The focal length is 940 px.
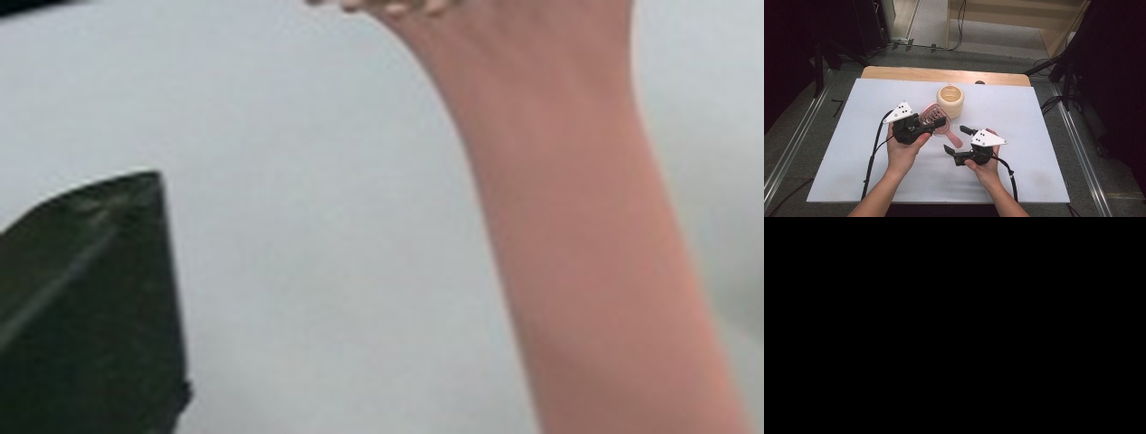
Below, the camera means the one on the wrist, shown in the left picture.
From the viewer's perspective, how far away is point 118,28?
449mm

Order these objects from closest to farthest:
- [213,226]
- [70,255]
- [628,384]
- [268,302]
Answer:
[70,255] → [628,384] → [268,302] → [213,226]

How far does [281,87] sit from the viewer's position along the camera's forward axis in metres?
0.389

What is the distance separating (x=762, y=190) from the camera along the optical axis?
29.9 cm

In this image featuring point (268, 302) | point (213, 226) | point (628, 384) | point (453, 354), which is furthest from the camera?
point (213, 226)

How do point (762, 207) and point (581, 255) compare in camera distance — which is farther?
point (762, 207)

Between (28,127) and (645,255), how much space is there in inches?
12.29

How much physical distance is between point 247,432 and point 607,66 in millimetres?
152

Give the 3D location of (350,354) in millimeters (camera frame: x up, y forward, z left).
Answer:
(-37, 254, 8)

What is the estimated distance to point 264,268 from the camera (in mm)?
290

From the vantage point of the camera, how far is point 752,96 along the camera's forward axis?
1.152ft

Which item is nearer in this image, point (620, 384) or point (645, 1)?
point (620, 384)

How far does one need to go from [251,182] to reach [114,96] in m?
0.094

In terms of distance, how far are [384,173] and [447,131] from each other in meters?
0.036

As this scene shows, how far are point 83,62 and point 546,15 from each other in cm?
34.0

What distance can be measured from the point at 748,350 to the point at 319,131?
18.2cm

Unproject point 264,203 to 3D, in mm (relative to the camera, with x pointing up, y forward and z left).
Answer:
(4, 319, 38)

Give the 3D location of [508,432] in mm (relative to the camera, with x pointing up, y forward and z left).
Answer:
(-53, 227, -31)

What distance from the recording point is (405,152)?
1.112 ft

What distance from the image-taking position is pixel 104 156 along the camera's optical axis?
354 millimetres

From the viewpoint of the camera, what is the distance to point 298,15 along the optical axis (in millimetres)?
448

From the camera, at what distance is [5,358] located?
0.073m

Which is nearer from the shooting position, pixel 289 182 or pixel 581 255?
pixel 581 255
